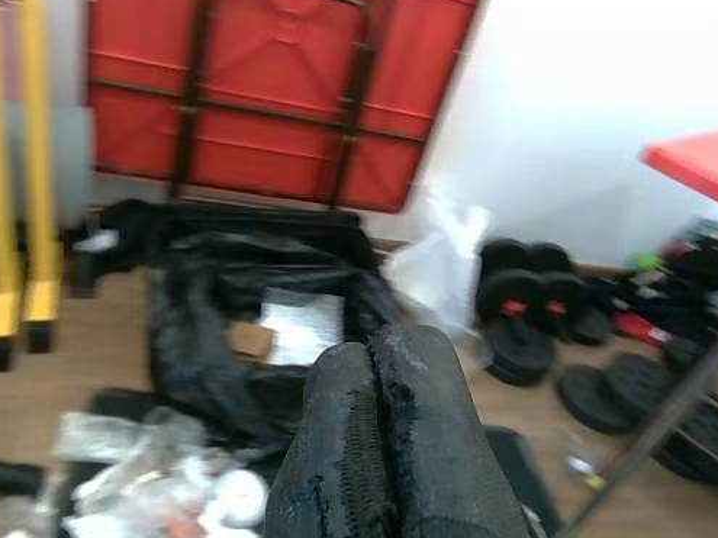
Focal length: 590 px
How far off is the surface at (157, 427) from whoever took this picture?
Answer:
98.2 cm
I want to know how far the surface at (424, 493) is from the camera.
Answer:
6.5 cm
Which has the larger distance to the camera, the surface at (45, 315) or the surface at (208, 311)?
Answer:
The surface at (45, 315)
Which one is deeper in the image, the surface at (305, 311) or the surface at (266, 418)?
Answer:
The surface at (305, 311)
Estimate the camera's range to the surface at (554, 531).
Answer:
108.3 cm
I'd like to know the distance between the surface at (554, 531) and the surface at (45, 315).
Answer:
103.2 cm
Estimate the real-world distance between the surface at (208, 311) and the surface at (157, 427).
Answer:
21.8 cm
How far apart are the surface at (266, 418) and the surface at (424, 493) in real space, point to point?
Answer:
91.8 cm
